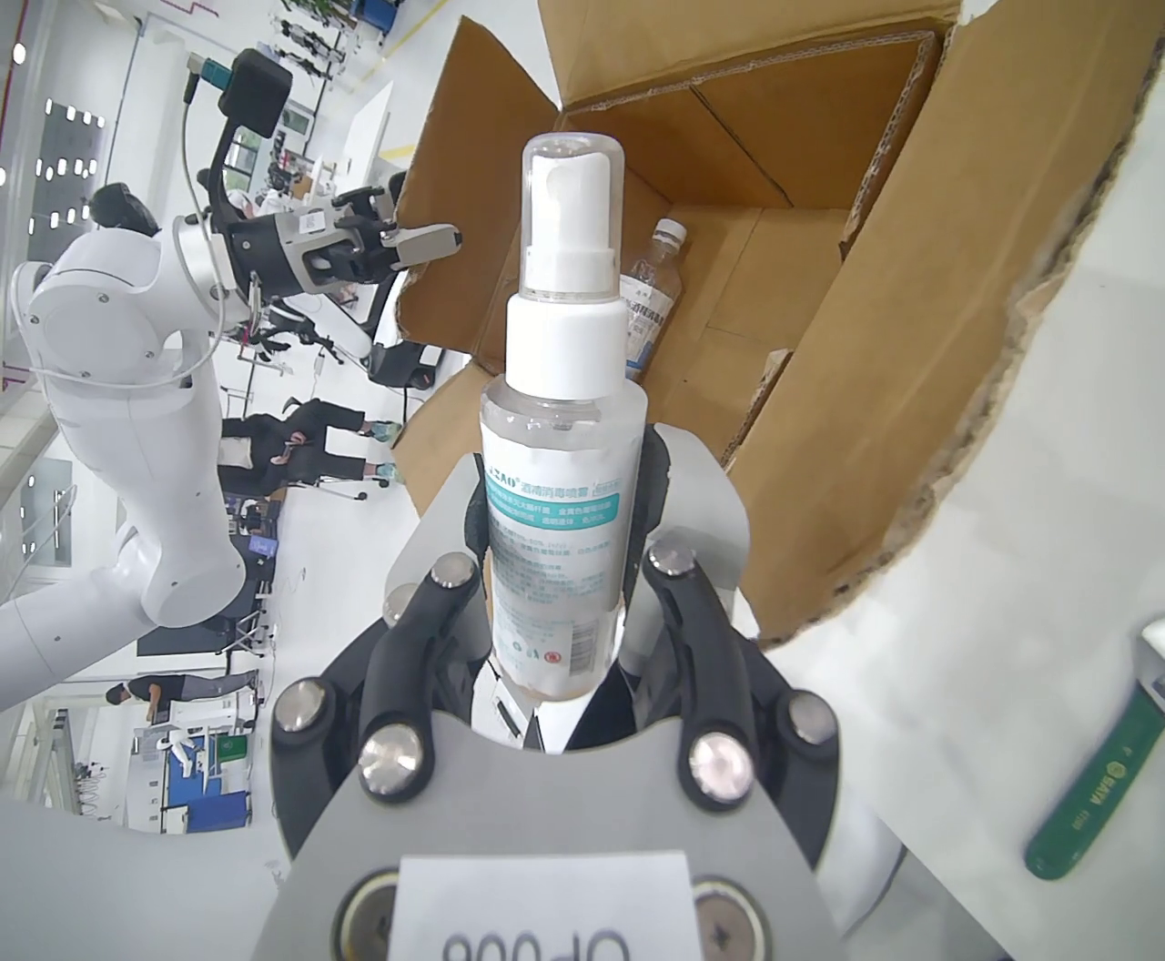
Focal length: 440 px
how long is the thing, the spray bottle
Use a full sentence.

From one end to the other, the spray bottle is roughly 139 mm.

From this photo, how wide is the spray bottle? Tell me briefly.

The spray bottle is approximately 38 mm in width.

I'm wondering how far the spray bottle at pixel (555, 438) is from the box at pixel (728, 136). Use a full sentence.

The distance from the box to the spray bottle is 318 mm.

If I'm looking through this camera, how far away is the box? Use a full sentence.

The image puts the box at a depth of 291 mm.

